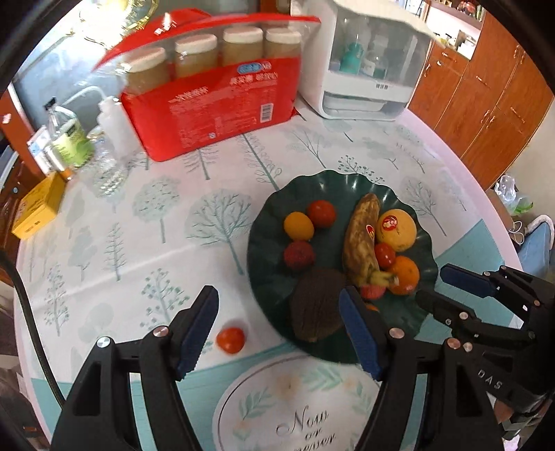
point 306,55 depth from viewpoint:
29.4 centimeters.
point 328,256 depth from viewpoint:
24.2 centimeters.
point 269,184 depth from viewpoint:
29.7 centimeters.
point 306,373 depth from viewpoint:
18.8 centimeters.
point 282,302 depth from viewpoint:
20.5 centimeters.
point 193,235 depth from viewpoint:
25.4 centimeters.
